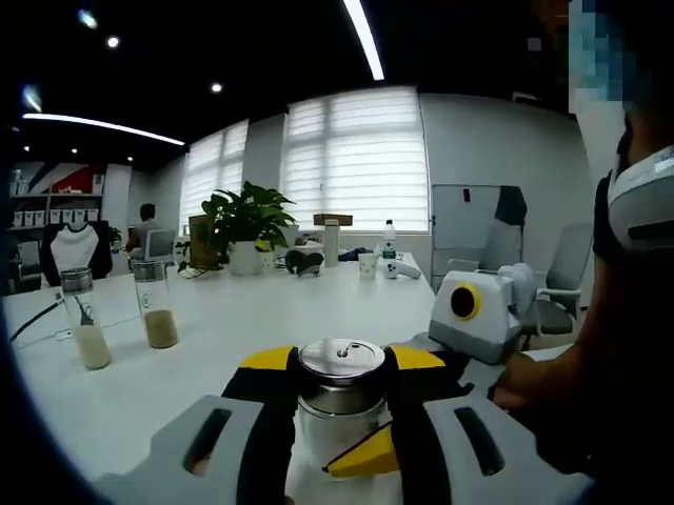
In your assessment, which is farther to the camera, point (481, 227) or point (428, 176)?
point (428, 176)

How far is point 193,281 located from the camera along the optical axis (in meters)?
0.641

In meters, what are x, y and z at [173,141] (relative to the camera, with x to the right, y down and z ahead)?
(-2.872, -1.843, 2.545)

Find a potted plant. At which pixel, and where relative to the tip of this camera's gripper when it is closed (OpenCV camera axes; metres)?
[249,221], offset (-0.352, -0.161, 0.643)

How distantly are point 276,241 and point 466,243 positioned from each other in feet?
5.221

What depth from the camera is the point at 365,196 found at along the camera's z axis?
2283 mm

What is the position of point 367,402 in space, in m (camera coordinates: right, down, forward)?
(0.011, 0.071, 0.086)

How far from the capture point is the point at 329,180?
7.822 feet

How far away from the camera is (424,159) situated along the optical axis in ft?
6.753

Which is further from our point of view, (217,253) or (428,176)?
(428,176)

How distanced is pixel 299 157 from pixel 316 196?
557 millimetres

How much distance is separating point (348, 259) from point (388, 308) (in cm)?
78.4

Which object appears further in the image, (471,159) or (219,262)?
(471,159)

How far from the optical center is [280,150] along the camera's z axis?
8.176ft

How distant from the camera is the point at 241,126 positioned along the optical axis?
2.714 meters

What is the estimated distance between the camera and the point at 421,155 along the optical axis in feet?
6.766

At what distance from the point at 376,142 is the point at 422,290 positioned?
2.072 m

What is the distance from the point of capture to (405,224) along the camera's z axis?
218.9 centimetres
